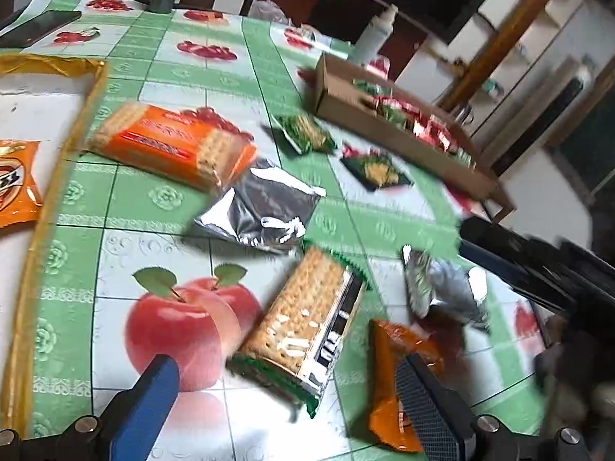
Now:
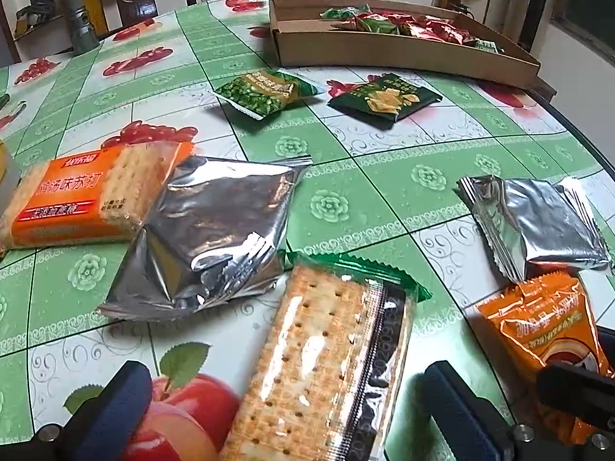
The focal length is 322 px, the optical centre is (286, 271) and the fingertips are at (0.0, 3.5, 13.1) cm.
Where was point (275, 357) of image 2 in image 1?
[297, 284]
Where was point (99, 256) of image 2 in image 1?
[176, 190]
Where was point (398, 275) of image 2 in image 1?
[359, 272]
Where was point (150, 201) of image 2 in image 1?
[228, 173]
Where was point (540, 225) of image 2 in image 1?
[445, 288]
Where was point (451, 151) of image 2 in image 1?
[405, 221]
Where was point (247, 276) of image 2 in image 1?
[285, 240]
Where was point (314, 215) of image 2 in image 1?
[317, 224]
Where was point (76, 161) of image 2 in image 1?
[175, 118]
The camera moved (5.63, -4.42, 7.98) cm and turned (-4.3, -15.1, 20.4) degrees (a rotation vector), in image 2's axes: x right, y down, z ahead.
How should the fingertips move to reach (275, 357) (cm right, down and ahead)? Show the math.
In image 1: (297, 284)
Lens distortion: small
Corrected for the turn = (297, 284) rotated by (4.3, 15.1, -20.4) degrees = (383, 240)
Disparity in y = 240 - 357 = -117 px
Pixels from centre = 240 - 271 = -31 px
Depth = (focal length × move down - pixels from centre × move ahead) / disparity = (322 × (-4.42) - (-31) × 7.98) / (-117) = (-1423.24 - (-247.38)) / (-117) = -1175.86 / (-117) = 10.1 cm
Right of the camera = (x - centre x) × depth / focal length = (275 - 286) × 10.1 / 322 = -0.3 cm
Down from the camera = (y - centre y) × depth / focal length = (357 - 271) × 10.1 / 322 = 2.7 cm
Offset = (right, down, depth) - fingertips = (-0.3, 2.7, 10.1) - (0.0, 3.5, 13.1) = (-0.3, -0.8, -3.0) cm
Between the fingers? maybe
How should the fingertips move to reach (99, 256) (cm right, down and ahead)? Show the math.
In image 1: (176, 190)
Lens distortion: too large to triangulate
Depth by eye ≈ 14.1 cm
Right of the camera ≈ -9.3 cm
Down from the camera ≈ -0.7 cm
Offset = (right, down, depth) - fingertips = (-9.3, -0.7, 14.1) - (0.0, 3.5, 13.1) = (-9.3, -4.2, 1.0) cm
Between the fingers? no
